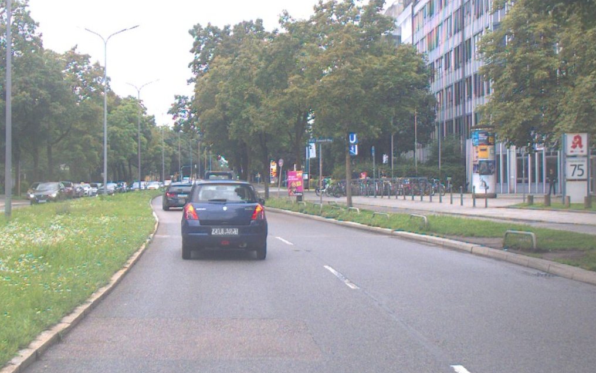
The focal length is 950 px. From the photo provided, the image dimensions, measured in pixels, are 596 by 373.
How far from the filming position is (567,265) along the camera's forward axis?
16.0 meters

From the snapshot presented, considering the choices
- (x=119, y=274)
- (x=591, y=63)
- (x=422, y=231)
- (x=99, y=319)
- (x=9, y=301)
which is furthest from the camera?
(x=591, y=63)

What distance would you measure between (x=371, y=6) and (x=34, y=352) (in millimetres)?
32496

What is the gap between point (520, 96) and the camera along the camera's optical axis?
56.0 meters

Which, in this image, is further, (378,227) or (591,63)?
(591,63)

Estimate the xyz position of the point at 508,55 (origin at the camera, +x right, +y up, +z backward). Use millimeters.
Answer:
(13093, 7786, -59723)

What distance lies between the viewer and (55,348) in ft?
28.0

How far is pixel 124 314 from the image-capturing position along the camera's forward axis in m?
10.8

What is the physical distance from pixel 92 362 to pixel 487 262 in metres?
11.1

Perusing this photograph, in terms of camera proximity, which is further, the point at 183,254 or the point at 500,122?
the point at 500,122

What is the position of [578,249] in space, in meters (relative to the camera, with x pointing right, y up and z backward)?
(5.51, -1.17, -18.98)

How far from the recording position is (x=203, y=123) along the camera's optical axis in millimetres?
79520

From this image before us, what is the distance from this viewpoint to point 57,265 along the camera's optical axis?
14.4 m

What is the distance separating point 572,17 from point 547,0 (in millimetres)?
1208

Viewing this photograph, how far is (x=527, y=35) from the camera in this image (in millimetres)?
58894

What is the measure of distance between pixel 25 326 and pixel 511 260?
12.0 m

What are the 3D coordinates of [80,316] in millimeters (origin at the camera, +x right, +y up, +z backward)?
(-2337, -1334, -10062)

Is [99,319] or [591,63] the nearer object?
[99,319]

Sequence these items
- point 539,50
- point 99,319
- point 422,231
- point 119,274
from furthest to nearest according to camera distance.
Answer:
point 539,50 > point 422,231 > point 119,274 > point 99,319

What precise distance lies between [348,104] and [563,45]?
50.5ft

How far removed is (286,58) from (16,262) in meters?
35.4

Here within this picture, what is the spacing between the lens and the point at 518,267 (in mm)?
16675

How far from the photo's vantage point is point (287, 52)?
160 ft
